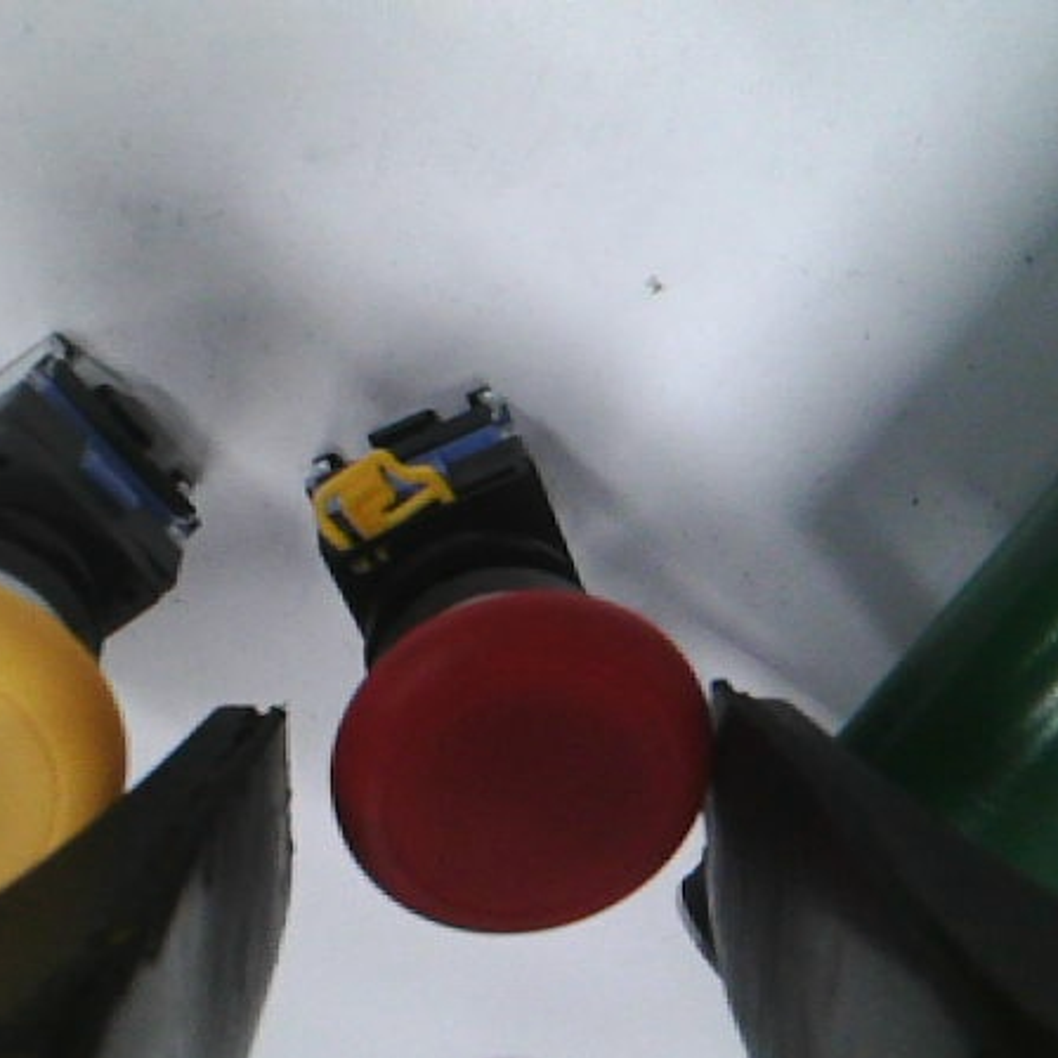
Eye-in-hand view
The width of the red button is 3.9 cm.
